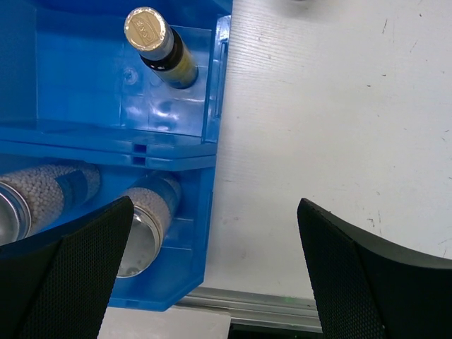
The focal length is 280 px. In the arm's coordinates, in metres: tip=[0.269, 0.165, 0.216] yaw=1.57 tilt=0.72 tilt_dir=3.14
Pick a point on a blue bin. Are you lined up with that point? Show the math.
Blue bin: pixel (80, 99)
Spot straight below the gripper: (221, 159)
Offset right in the picture ≈ -0.171 m
Offset up in the picture ≈ 0.074 m
Picture right, in the arm's axes = (cos(yaw), sin(yaw)) = (cos(1.57), sin(1.57)) = (0.001, 1.000)
Picture up, in the arm's axes = (-sin(yaw), cos(yaw)) = (-1.000, 0.001)
Move = offset right × picture right + offset up × picture up = -0.171 × (0.001, 1.000) + 0.074 × (-1.000, 0.001) = (-0.074, -0.171) m
New position = tip + move = (0.269, 0.165) + (-0.074, -0.171) = (0.195, -0.006) m
Length of the move = √((-0.074)² + (-0.171)²) = 0.186 m
Lined up (within 0.02 m)? 0.186 ≥ 0.02, so no
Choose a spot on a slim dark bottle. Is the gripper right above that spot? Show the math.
Slim dark bottle: pixel (162, 49)
Spot straight below the gripper: (221, 159)
Offset right in the picture ≈ -0.038 m
Offset up in the picture ≈ 0.093 m
Picture right, in the arm's axes = (cos(yaw), sin(yaw)) = (cos(1.57), sin(1.57)) = (0.001, 1.000)
Picture up, in the arm's axes = (-sin(yaw), cos(yaw)) = (-1.000, 0.001)
Move = offset right × picture right + offset up × picture up = -0.038 × (0.001, 1.000) + 0.093 × (-1.000, 0.001) = (-0.093, -0.038) m
New position = tip + move = (0.269, 0.165) + (-0.093, -0.038) = (0.176, 0.127) m
Length of the move = √((-0.093)² + (-0.038)²) = 0.100 m
Lined up (within 0.02 m)? 0.100 ≥ 0.02, so no
